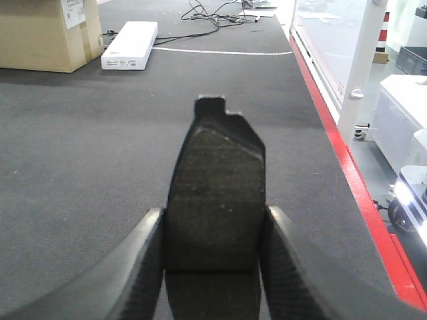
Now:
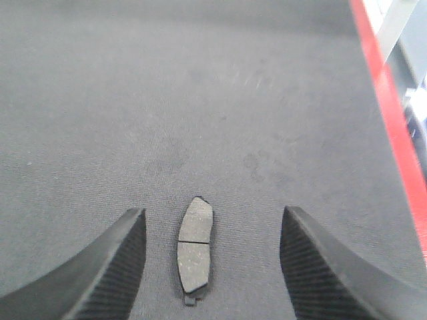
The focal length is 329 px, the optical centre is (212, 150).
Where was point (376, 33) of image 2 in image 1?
[337, 124]
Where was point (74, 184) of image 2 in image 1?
[101, 232]
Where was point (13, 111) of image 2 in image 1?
[53, 184]
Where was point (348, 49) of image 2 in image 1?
[316, 136]
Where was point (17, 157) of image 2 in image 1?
[56, 215]
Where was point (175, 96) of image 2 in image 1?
hidden
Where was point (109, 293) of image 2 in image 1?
on the gripper
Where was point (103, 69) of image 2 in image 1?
[124, 153]
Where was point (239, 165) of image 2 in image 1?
hidden
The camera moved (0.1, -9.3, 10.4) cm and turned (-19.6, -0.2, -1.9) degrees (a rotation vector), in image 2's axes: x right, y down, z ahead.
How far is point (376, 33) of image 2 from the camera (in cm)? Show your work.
Match in image 1: (337, 124)
Lens distortion: small
Without the rotation = (337, 124) rotated by (19.6, 0.2, 1.9) degrees = (352, 7)
Parallax in y = 7 − 33 = -26 px
Pixels from centre = 7 − 150 = -143 px
Depth = (focal length × move down − pixels from centre × move ahead) ÷ parallax = (329 × (-9.3) − (-143) × 10.4) ÷ (-26) = (-3059.7 − (-1487.2)) ÷ (-26) = -1572.5 ÷ (-26) = 60.5 cm
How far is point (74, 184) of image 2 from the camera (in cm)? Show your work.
Match in image 1: (101, 232)
Lens distortion: small
Without the rotation = (101, 232) rotated by (19.6, 0.2, 1.9) degrees = (104, 114)
Parallax in y = 114 − 184 = -70 px
Pixels from centre = 114 − 150 = -36 px
Depth = (focal length × move down − pixels from centre × move ahead) ÷ parallax = (329 × (-9.3) − (-36) × 10.4) ÷ (-70) = (-3059.7 − (-374.4)) ÷ (-70) = -2685.3 ÷ (-70) = 38.4 cm
